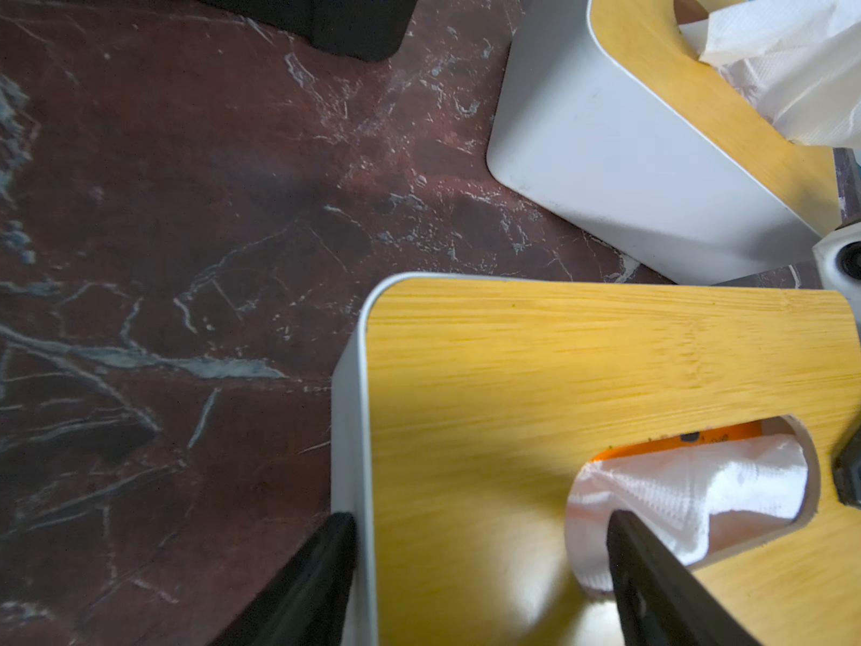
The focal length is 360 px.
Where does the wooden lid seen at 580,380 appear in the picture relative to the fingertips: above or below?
above
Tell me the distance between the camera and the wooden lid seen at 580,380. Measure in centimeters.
10.1cm
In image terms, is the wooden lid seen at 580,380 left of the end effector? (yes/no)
no
